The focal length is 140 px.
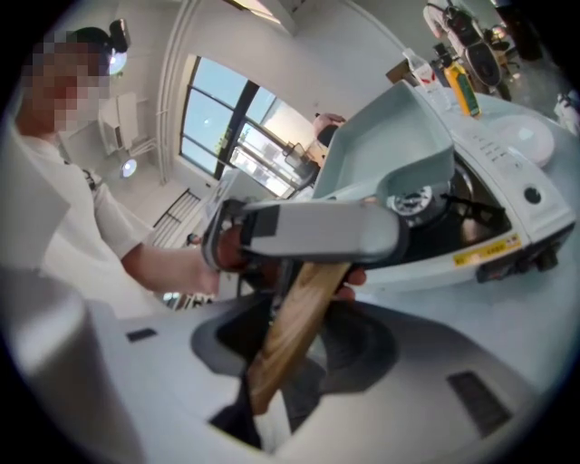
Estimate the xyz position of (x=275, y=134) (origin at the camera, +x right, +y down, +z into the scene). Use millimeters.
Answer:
(-480, -2375, 3071)

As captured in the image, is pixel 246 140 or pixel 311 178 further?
pixel 246 140

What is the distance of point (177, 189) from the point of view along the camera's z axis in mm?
4587

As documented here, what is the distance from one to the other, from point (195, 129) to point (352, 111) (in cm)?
453.3

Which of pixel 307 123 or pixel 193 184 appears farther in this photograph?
pixel 193 184

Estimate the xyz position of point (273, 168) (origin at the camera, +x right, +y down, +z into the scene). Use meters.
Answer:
(-0.612, -1.765, 3.833)

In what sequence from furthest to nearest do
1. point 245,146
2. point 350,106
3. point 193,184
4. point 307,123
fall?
1. point 193,184
2. point 245,146
3. point 307,123
4. point 350,106

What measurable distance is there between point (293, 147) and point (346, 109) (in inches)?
51.33

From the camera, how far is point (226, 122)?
116.93 inches

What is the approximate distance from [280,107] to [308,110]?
790 mm

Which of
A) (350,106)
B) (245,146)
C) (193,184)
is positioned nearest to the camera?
(350,106)

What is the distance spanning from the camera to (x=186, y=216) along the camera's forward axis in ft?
14.790

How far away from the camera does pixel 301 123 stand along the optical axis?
271.2 cm

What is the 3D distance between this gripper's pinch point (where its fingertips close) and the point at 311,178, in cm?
244.5

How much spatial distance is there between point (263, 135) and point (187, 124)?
2.834 metres

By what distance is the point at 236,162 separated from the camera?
3.945m

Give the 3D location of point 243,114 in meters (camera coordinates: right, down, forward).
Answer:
(-1.279, -2.860, 2.749)

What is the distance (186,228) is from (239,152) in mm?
3304

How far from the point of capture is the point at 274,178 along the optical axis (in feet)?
13.455

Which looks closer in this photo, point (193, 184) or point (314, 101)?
point (314, 101)

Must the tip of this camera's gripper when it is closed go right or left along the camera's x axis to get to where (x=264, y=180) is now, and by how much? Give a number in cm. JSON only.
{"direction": "left", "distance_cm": 96.0}

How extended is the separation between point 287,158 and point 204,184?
3835mm

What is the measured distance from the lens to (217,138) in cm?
337.3

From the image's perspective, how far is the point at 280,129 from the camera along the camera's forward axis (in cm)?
293.3

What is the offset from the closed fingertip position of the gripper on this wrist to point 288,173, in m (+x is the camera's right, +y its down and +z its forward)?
(-0.146, -1.649, 3.761)

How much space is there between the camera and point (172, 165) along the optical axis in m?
4.110
